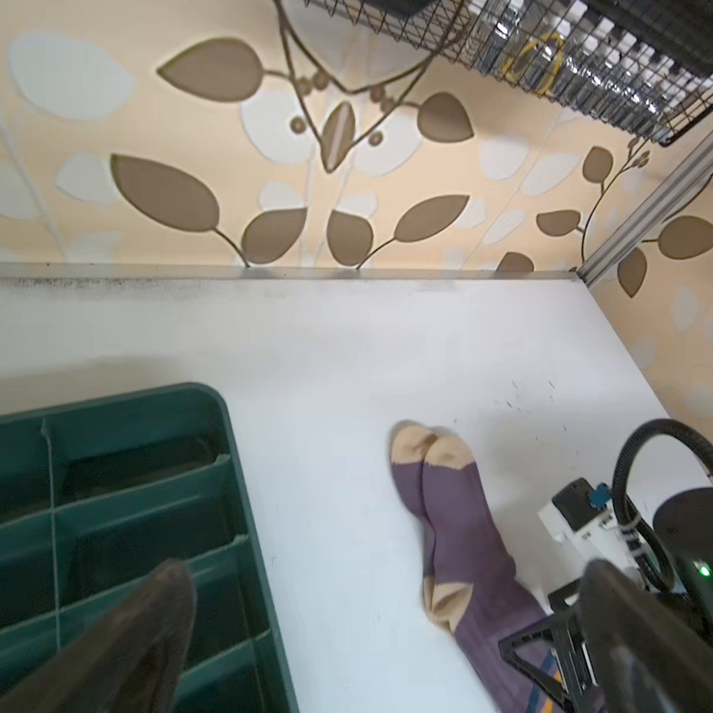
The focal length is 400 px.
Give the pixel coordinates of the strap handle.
Strap handle not visible.
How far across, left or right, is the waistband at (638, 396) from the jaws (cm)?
Not in the image.
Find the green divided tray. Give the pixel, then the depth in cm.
(3, 494), 30.2 centimeters
